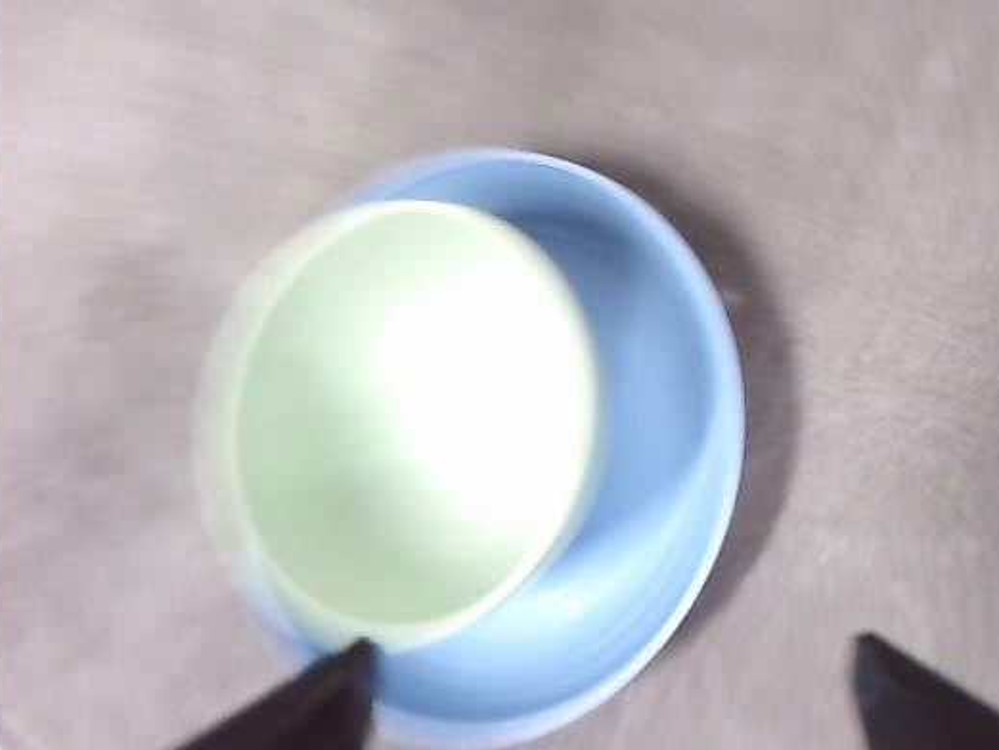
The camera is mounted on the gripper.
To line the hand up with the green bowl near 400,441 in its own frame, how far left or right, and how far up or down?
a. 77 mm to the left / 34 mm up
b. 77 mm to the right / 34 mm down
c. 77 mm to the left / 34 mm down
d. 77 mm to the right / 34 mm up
c.
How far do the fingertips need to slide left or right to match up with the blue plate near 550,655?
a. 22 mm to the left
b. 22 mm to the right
a.
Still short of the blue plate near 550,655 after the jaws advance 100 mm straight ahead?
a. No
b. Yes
b.
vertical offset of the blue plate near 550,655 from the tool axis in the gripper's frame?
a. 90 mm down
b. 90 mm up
a.
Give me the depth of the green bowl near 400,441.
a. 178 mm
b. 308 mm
b.
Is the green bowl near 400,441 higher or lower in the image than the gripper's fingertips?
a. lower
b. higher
b.
